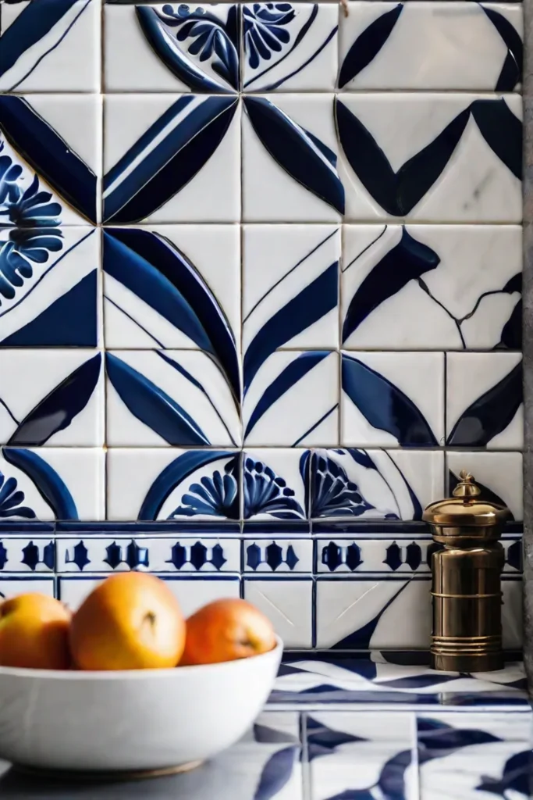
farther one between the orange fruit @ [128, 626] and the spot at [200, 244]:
The spot at [200, 244].
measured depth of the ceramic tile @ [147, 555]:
103 cm.
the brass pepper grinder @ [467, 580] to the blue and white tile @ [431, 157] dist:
31 cm.
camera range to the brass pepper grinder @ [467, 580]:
98 cm.
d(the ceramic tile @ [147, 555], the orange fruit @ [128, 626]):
24 cm.
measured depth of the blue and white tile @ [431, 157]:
103 cm.
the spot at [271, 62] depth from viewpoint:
103 cm.
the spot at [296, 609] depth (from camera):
103 cm.
